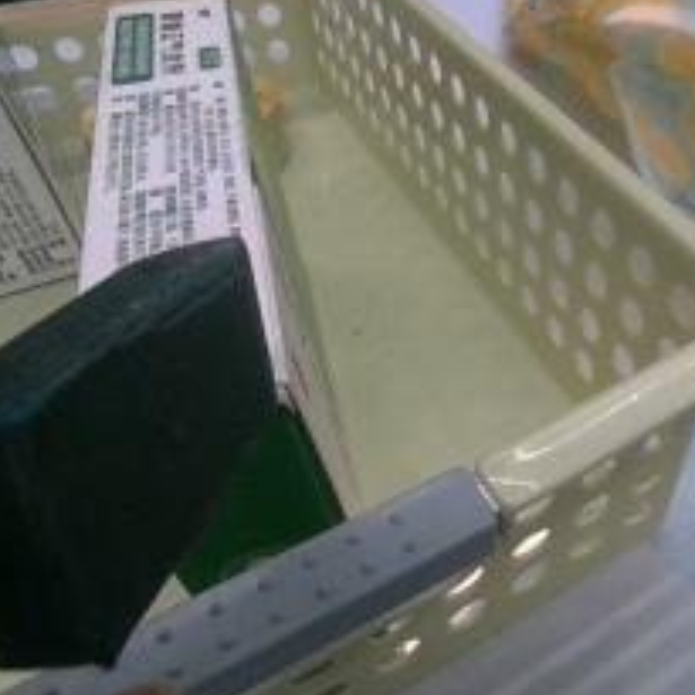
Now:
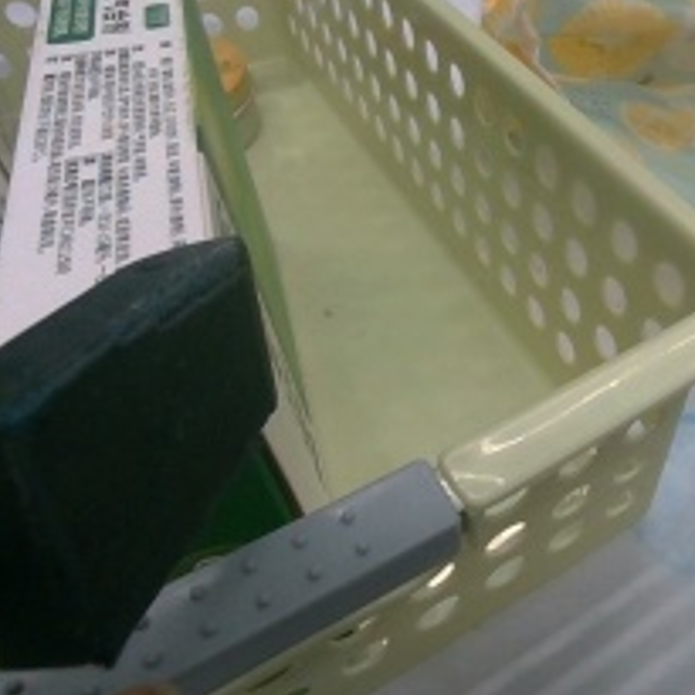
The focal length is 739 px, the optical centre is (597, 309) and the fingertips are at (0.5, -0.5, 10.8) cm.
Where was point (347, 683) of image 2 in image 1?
[383, 680]
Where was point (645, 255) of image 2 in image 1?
[661, 278]
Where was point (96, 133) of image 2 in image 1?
[161, 168]
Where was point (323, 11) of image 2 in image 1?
[352, 45]
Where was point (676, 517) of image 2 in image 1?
[690, 527]
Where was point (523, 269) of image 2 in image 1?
[544, 290]
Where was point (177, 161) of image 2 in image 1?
[235, 193]
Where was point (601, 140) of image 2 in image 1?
[617, 168]
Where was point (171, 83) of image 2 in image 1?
[225, 120]
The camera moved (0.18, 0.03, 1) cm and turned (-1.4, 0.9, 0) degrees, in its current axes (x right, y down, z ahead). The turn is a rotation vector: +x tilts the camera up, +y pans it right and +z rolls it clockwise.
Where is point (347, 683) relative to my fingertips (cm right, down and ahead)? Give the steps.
In image 1: (383, 680)
Lens distortion: small
With the camera's turn undone = (383, 680) rotated by (1.4, -0.9, 0) degrees = (373, 659)
Shift in x = 373 - 347 = 26 px
Pixels from centre = 373 - 597 = -224 px
Depth = (focal length · move right - pixels from centre · move ahead) / shift = (739 · 0.18 - (-224) · 1) / 26 = (133.02 - (-224)) / 26 = 357.02 / 26 = 13.7 cm
Right of the camera = (x - centre x) · depth / focal length = (347 - 597) · 13.7 / 739 = -4.6 cm
Down from the camera = (y - centre y) · depth / focal length = (683 - 309) · 13.7 / 739 = 6.9 cm
Offset = (right, down, depth) - fingertips = (-4.6, 6.9, 13.7) - (0.5, -0.5, 10.8) = (-5.1, 7.4, 2.9) cm
Between the fingers? no
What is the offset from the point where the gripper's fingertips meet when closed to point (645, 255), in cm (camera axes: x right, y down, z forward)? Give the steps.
In image 1: (661, 278)
Lens distortion: small
With the camera's turn undone = (661, 278) rotated by (1.4, -0.9, 0) degrees = (649, 260)
Shift in y = 260 - 255 = 5 px, too small to triangulate
Depth by eye ≈ 14.9 cm
Right of the camera = (x - centre x) · depth / focal length = (645 - 597) · 14.9 / 739 = 1.0 cm
Down from the camera = (y - centre y) · depth / focal length = (255 - 309) · 14.9 / 739 = -1.1 cm
Offset = (right, down, depth) - fingertips = (1.0, -1.1, 14.9) - (0.5, -0.5, 10.8) = (0.5, -0.6, 4.1) cm
Between the fingers? no
